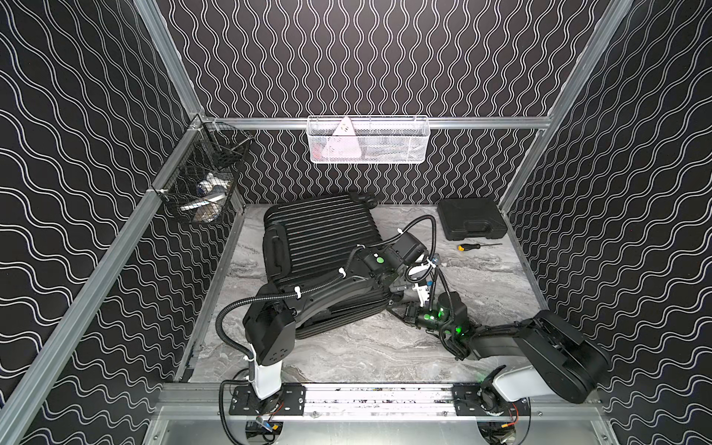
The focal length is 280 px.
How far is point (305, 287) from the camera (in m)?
0.495
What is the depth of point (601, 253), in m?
0.749
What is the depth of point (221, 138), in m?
1.005
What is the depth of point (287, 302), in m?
0.468
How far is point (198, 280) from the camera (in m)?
0.959
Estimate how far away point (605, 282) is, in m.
0.733
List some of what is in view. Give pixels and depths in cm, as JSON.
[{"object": "black plastic tool case", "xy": [477, 217], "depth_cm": 109.8}, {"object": "silver items in mesh basket", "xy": [212, 191], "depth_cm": 87.6}, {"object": "yellow black screwdriver", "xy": [463, 247], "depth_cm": 106.3}, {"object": "aluminium base rail", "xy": [421, 401], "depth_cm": 77.1}, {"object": "black wire mesh basket", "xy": [196, 186], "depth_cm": 85.3}, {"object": "pink triangle card", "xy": [344, 143], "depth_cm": 87.5}]
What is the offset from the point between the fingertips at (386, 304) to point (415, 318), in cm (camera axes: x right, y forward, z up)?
7.0, -8.0, -1.8
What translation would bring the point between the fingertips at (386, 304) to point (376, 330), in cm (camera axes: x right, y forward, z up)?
-2.7, 5.2, -9.5
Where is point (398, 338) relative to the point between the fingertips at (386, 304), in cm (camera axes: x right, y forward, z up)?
4.2, 3.7, -11.5
